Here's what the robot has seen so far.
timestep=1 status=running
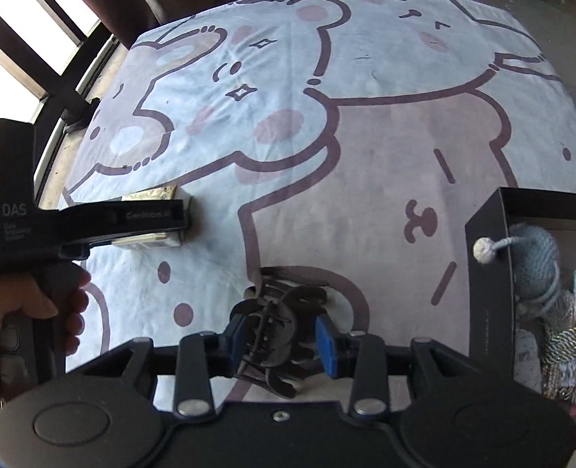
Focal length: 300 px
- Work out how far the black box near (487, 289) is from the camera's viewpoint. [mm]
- Approximately 165 millimeters
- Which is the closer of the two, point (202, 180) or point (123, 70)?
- Point (202, 180)
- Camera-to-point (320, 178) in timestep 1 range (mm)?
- Approximately 255 millimeters
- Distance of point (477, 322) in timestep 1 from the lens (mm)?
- Approximately 176 millimeters
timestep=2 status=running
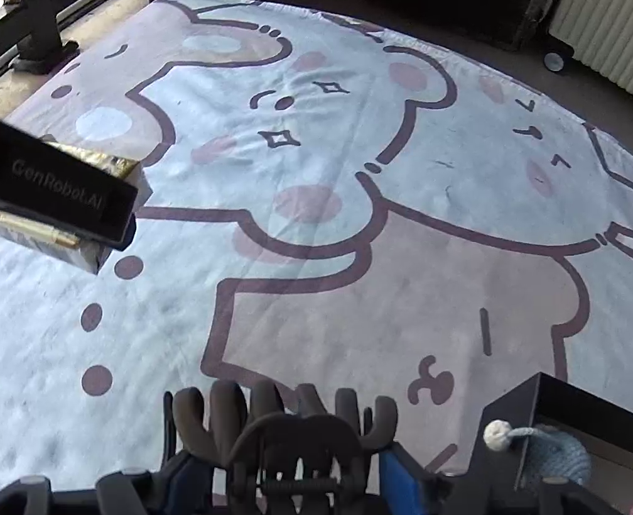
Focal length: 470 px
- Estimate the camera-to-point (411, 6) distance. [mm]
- Approximately 930 millimeters
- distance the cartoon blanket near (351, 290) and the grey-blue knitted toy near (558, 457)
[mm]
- Approximately 172 millimeters
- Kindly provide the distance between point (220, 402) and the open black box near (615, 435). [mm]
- Approximately 258 millimeters
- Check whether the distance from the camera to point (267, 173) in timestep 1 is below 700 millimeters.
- Yes
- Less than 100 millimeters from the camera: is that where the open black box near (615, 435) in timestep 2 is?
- No
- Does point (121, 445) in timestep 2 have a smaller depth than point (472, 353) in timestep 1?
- No
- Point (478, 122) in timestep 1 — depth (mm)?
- Approximately 242 millimeters
